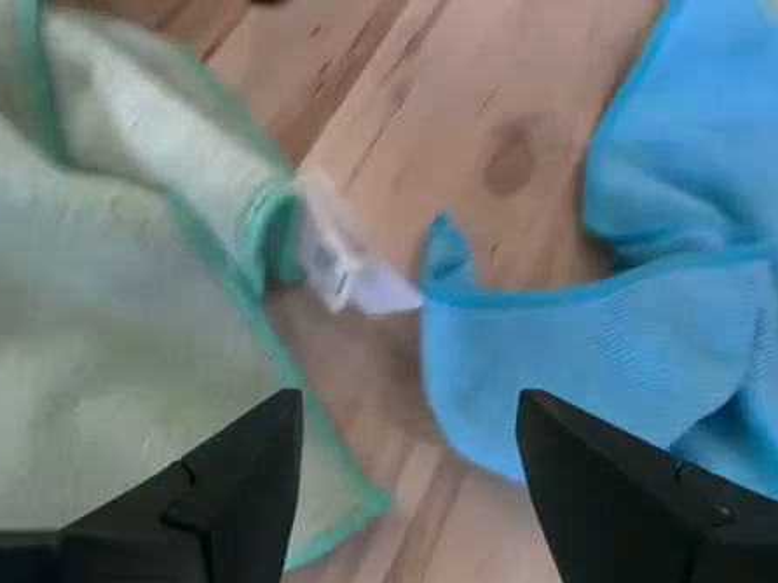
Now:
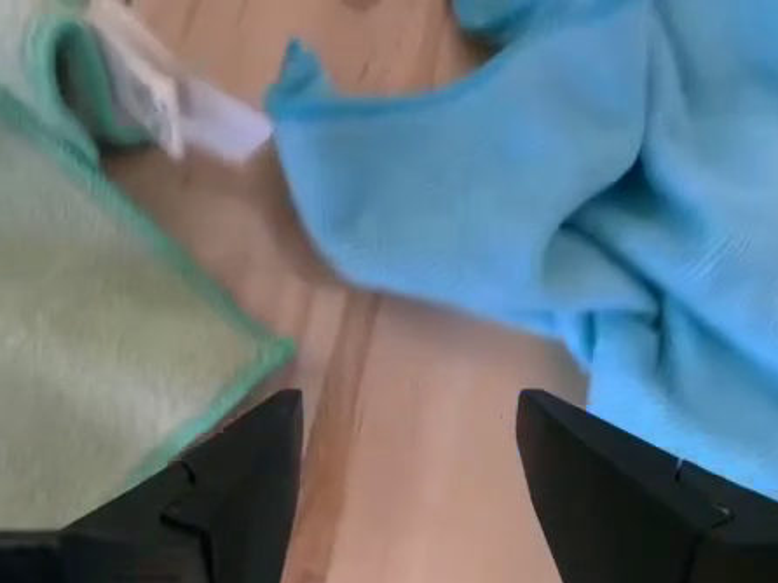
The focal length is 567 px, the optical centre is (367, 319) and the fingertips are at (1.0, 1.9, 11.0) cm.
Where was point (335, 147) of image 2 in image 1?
[472, 330]
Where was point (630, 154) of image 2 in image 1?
[731, 391]
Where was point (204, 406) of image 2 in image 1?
[306, 544]
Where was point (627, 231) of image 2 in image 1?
[718, 459]
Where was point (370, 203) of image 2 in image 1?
[490, 386]
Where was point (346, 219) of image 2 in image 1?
[465, 393]
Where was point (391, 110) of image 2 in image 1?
[527, 308]
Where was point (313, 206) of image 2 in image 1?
[439, 375]
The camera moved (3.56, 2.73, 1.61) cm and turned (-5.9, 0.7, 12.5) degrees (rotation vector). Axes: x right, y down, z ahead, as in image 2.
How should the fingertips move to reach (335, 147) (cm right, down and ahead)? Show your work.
In image 1: (472, 330)
Lens distortion: small
Without the rotation = (472, 330) rotated by (5.9, -0.7, -12.5) degrees = (459, 250)
Parallax in x = 459 - 335 = 124 px
Pixels from centre = 459 - 367 = 92 px
Depth = (focal length * move right - pixels from centre * move ahead) / parallax = (567 * 3.56 - 92 * 1.61) / 124 = (2018.52 - 148.12) / 124 = 1870.4 / 124 = 15.1 cm
Right of the camera = (x - centre x) * depth / focal length = (335 - 367) * 15.1 / 567 = -0.9 cm
Down from the camera = (y - centre y) * depth / focal length = (147 - 319) * 15.1 / 567 = -4.6 cm
Offset = (right, down, depth) - fingertips = (-0.9, -4.6, 15.1) - (1.0, 1.9, 11.0) = (-1.9, -6.5, 4.1) cm
Between the fingers? no
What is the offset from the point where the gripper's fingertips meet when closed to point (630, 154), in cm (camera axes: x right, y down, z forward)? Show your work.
In image 1: (731, 391)
Lens distortion: small
Without the rotation = (731, 391) rotated by (5.9, -0.7, -12.5) degrees = (722, 254)
Parallax in y = 254 - 154 = 100 px
Pixels from centre = 254 - 319 = -65 px
Depth = (focal length * move down - pixels from centre * move ahead) / parallax = (567 * 2.73 - (-65) * 1.61) / 100 = (1547.91 - (-104.65)) / 100 = 1652.56 / 100 = 16.5 cm
Right of the camera = (x - centre x) * depth / focal length = (630 - 367) * 16.5 / 567 = 7.7 cm
Down from the camera = (y - centre y) * depth / focal length = (154 - 319) * 16.5 / 567 = -4.8 cm
Offset = (right, down, depth) - fingertips = (7.7, -4.8, 16.5) - (1.0, 1.9, 11.0) = (6.7, -6.7, 5.5) cm
Between the fingers? no
